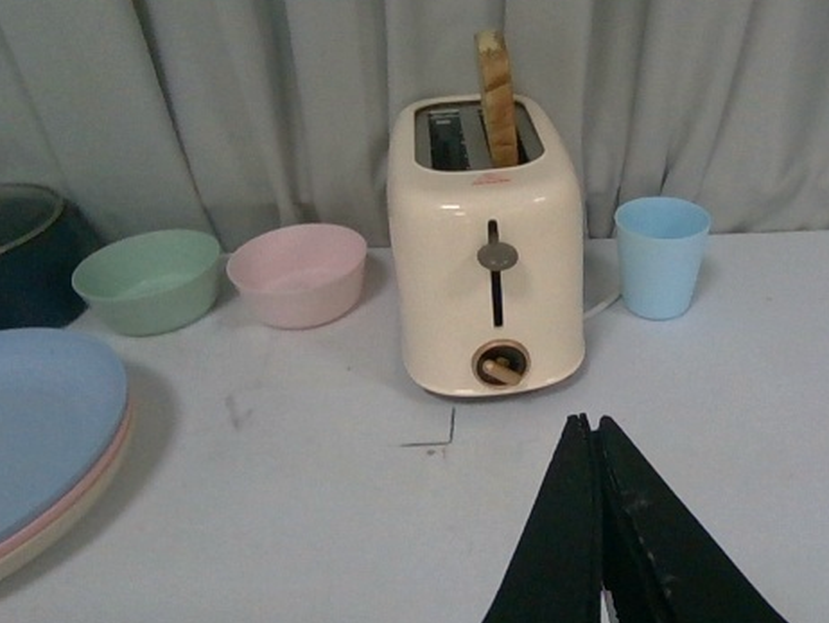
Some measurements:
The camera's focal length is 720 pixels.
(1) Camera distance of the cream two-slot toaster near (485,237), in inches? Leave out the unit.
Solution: 17.4
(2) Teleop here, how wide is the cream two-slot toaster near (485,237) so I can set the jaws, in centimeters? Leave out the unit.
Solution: 12.3
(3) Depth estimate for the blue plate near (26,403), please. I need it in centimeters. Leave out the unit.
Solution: 50.5
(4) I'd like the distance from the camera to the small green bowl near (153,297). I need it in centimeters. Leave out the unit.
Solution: 57.1
